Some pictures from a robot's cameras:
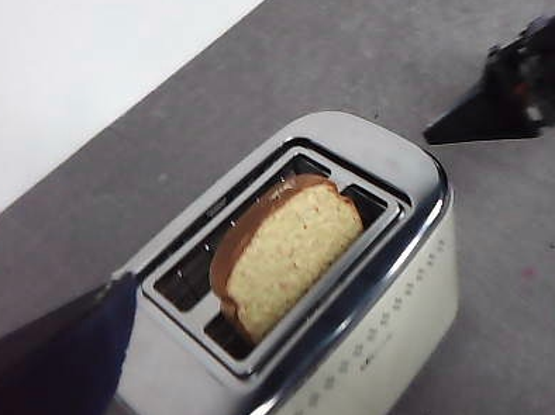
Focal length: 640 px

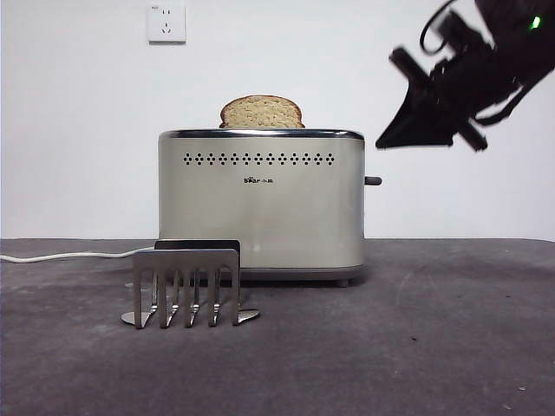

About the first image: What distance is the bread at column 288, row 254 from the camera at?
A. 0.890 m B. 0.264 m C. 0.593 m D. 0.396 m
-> D
